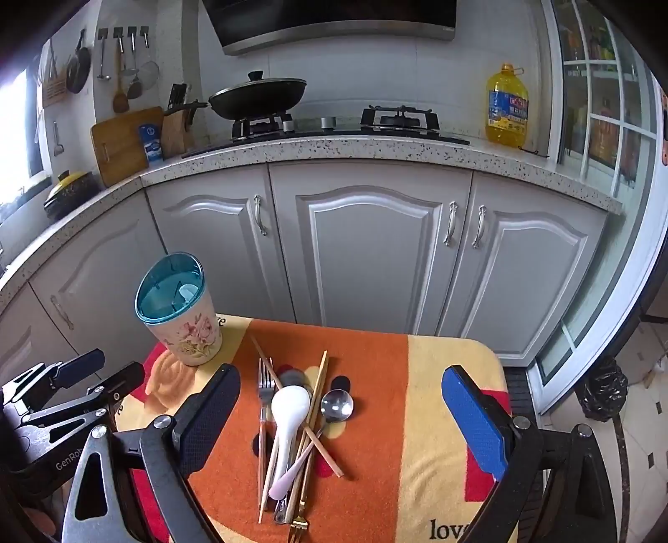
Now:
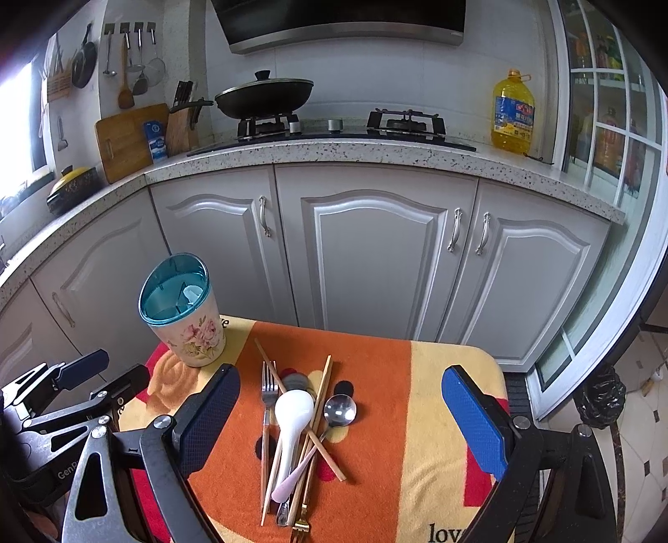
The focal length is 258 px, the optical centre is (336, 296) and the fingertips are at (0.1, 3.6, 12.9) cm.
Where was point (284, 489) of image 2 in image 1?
[281, 486]
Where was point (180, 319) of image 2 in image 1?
[176, 317]
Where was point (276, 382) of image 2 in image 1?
[272, 379]
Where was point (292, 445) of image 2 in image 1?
[289, 442]
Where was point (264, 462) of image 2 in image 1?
[261, 459]
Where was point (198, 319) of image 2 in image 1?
[194, 316]
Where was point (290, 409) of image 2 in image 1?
[287, 405]
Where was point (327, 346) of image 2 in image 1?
[323, 342]
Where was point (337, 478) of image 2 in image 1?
[335, 474]
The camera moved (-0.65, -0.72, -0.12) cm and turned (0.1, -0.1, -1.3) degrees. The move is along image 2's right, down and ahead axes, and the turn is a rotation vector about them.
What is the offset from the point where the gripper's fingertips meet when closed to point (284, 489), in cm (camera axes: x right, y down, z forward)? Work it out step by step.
In image 1: (281, 486)
Lens distortion: too large to triangulate
Depth ≈ 21.9 cm
Right of the camera ≈ -5.7 cm
Down from the camera ≈ 21.1 cm
From the fingertips = (right, down, depth) - fingertips = (-5.7, 21.1, 21.9) - (0.1, 3.6, 12.9) = (-5.8, 17.5, 9.0) cm
Between the fingers? no
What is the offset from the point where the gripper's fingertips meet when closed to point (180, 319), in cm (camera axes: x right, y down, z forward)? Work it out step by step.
In image 1: (176, 317)
Lens distortion: too large to triangulate
Depth ≈ 28.5 cm
Right of the camera ≈ -19.8 cm
Down from the camera ≈ 2.9 cm
From the fingertips = (right, down, depth) - fingertips = (-19.8, 2.9, 28.5) - (0.1, 3.6, 12.9) = (-19.9, -0.7, 15.6) cm
Between the fingers? no
